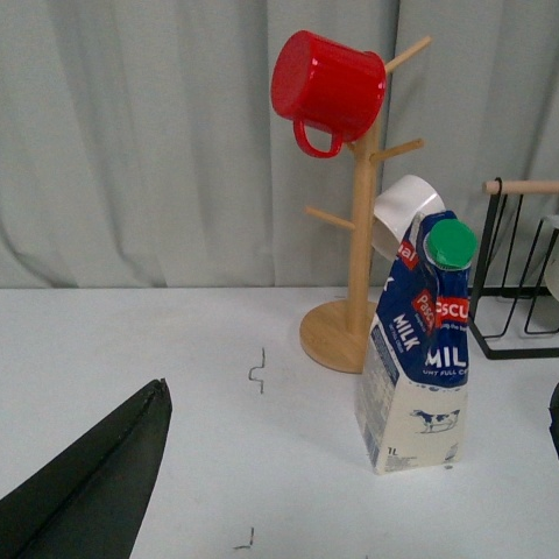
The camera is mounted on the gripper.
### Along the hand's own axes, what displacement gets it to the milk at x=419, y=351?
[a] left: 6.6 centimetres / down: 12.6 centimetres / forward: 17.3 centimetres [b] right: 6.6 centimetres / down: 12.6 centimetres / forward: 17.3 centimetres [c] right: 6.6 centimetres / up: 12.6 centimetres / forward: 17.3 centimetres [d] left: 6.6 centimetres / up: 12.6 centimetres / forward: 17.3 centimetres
b

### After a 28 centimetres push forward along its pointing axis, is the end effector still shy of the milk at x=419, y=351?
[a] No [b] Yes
a

